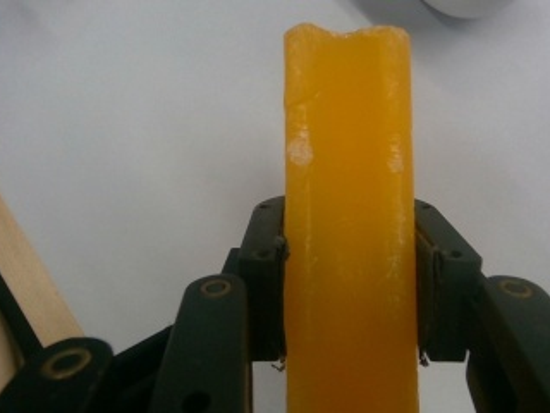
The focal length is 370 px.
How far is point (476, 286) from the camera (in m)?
0.07
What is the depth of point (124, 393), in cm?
6.1
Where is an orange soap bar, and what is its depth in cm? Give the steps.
Location: (349, 314)
Edge pixels: (284, 220), (412, 217)
Size in pixels = √((412 - 284)² + (220 - 217)²) = 128 px
Actual size ≈ 2.9 cm
Distance from the camera = focal length · actual size / size in pixels = 370 · 2.9 / 128 = 8.4 cm
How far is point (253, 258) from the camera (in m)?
0.08
